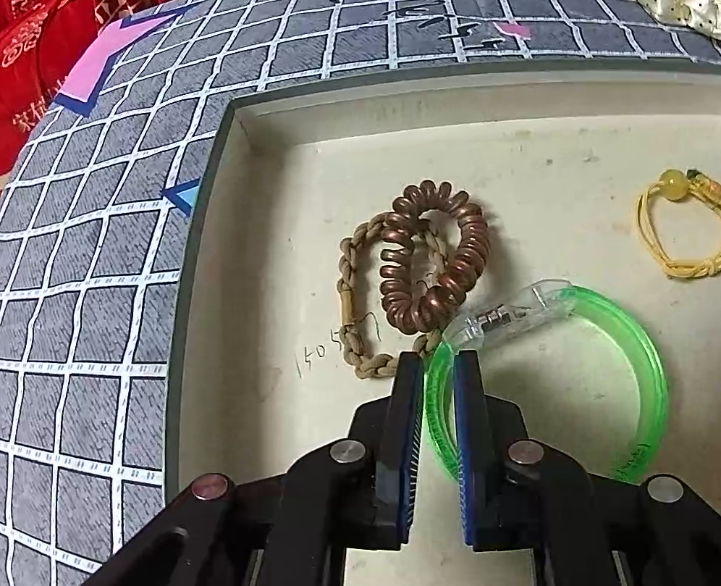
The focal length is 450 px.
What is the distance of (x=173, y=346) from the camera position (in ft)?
0.432

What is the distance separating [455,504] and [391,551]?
0.025m

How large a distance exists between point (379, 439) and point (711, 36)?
33.9 cm

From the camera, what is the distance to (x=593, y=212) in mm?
160

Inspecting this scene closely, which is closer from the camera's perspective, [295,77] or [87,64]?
[295,77]

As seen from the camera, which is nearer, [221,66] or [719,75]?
[719,75]

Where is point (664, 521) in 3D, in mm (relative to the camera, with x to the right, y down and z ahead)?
(47, 39, 53)

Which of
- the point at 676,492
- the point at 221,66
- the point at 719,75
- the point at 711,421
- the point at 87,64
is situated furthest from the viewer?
the point at 87,64

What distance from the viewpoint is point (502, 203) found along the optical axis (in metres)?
0.170

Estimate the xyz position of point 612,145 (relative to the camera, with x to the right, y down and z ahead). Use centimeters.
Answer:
(11.5, -6.8, 17.4)

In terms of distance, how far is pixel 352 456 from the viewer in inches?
3.20

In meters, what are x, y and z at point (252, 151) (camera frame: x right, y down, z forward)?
(-0.052, -0.064, 0.195)

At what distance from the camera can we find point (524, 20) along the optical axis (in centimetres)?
23.5

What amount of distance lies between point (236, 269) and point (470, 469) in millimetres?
124

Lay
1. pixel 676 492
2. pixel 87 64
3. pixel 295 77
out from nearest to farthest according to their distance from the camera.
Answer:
pixel 676 492
pixel 295 77
pixel 87 64

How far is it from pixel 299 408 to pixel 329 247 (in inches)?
2.50

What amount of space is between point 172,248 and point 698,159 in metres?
0.255

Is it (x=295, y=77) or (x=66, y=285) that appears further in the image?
(x=295, y=77)

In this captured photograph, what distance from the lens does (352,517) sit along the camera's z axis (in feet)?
0.237

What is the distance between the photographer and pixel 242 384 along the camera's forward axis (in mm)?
153

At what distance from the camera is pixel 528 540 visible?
66 millimetres

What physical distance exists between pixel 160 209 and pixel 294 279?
9.3 cm

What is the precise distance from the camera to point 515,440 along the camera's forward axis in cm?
8.5
